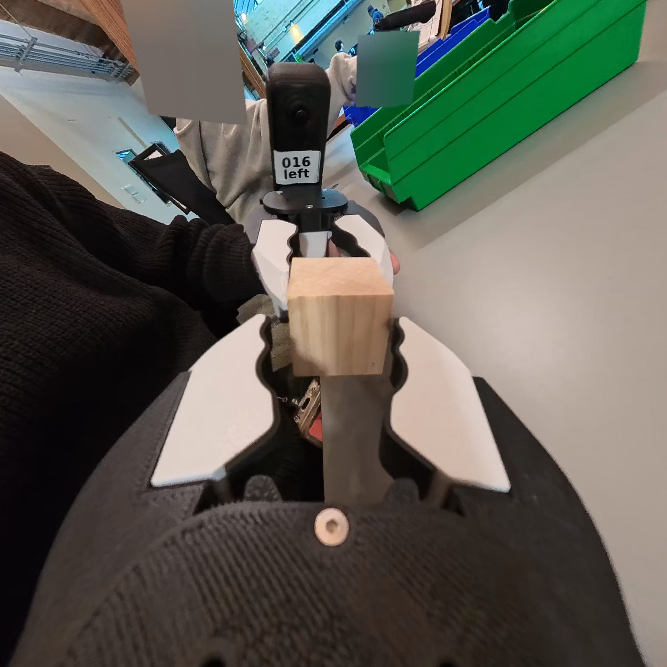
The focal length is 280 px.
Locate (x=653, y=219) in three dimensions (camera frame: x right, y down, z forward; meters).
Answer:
(0.204, -0.073, 0.178)

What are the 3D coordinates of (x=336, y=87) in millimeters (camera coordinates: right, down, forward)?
(9, -647, 735)

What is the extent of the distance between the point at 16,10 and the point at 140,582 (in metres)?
5.64

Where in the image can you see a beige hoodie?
(223, 155)

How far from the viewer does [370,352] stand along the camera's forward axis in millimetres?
141

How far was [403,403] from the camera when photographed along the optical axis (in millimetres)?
82

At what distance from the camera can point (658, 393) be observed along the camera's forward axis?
4.86 inches

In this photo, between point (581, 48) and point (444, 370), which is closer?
point (444, 370)

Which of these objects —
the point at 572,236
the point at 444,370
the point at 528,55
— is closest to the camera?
the point at 444,370

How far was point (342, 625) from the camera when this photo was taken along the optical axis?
0.04 meters

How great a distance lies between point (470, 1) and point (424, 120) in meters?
4.62

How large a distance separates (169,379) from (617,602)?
311mm

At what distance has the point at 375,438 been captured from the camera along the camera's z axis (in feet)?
0.62

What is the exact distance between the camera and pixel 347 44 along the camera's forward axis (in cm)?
468.1

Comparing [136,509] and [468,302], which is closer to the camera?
[136,509]

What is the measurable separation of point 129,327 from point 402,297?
25.3 centimetres

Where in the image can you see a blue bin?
[444,43]

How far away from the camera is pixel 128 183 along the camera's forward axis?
12.150ft

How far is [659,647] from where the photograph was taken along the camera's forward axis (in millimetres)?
86
